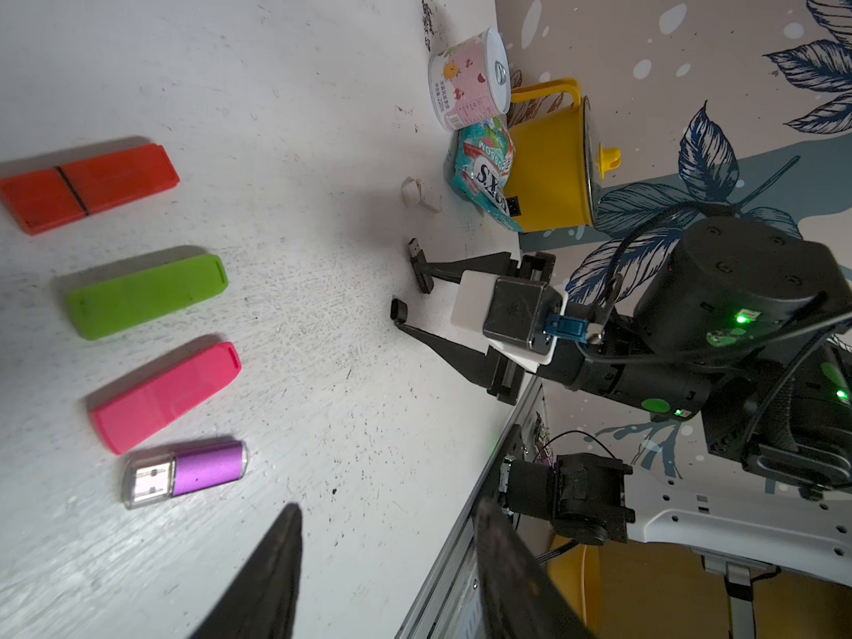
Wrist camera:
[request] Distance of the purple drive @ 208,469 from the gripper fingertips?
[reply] 0.101 m.
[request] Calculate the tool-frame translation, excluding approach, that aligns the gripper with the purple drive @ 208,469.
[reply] Left 0.079 m, then down 0.040 m.
